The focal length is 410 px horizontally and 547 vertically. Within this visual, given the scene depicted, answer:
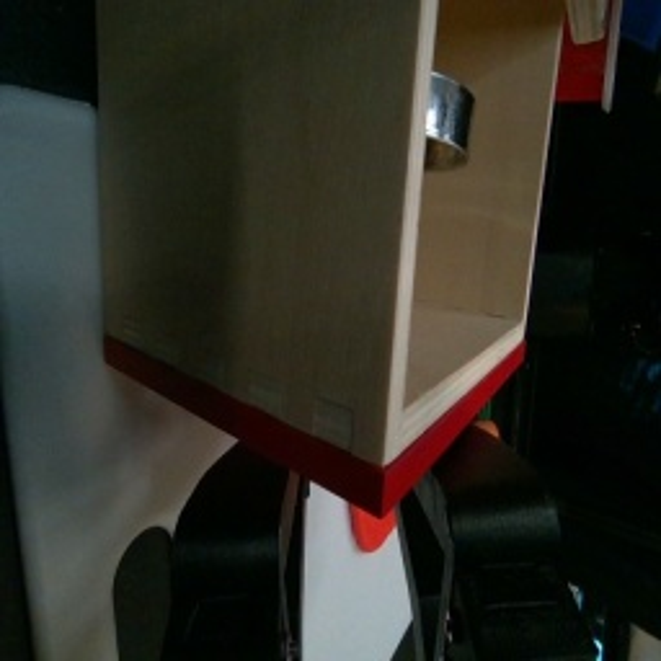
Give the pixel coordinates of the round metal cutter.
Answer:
(447, 117)

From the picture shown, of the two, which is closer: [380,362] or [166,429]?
[380,362]

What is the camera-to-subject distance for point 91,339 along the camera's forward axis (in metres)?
0.109

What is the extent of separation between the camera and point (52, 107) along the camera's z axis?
0.314 ft

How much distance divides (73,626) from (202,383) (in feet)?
0.247

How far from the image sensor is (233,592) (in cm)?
7.0

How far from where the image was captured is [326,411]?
2.70 inches

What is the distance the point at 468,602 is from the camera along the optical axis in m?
0.073

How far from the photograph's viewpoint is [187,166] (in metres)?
0.084

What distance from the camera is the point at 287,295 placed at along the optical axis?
71 millimetres

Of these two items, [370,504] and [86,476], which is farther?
[86,476]

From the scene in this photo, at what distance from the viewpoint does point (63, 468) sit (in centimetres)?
10.7

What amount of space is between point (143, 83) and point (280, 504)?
7.6 centimetres

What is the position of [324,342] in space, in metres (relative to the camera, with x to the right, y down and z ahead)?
(-0.001, 0.001, 0.068)

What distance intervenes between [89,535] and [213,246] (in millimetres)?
79

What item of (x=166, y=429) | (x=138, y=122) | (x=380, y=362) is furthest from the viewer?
(x=166, y=429)

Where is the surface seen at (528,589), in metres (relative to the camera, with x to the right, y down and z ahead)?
(0.035, 0.034, 0.070)

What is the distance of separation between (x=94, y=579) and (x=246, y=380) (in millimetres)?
80
